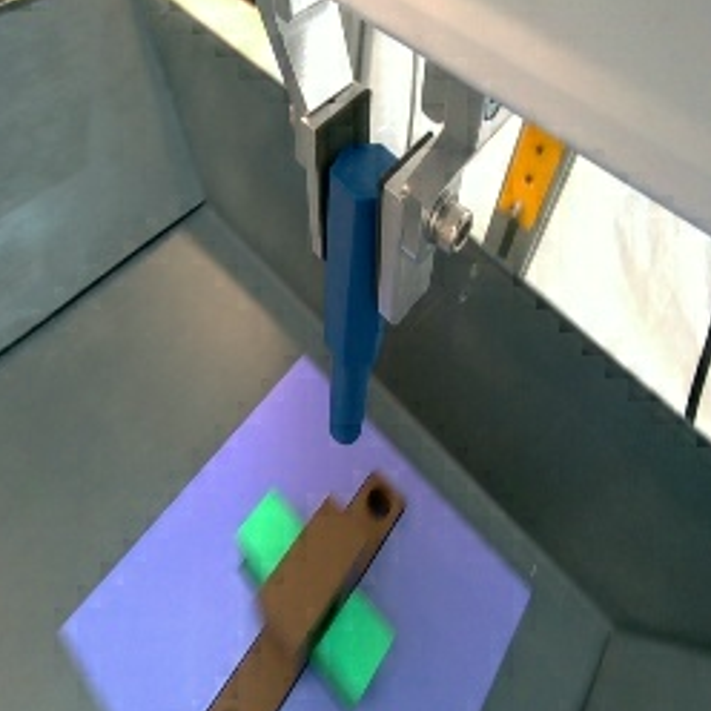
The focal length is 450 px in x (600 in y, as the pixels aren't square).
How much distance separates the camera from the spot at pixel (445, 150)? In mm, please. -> approximately 115 mm
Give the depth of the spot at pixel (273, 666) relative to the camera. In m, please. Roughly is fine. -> approximately 0.28 m
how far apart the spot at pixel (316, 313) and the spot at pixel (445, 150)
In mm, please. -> approximately 372 mm
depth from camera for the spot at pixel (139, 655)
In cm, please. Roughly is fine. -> approximately 28 cm
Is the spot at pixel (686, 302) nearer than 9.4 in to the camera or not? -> no
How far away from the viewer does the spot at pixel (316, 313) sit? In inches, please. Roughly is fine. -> approximately 19 in
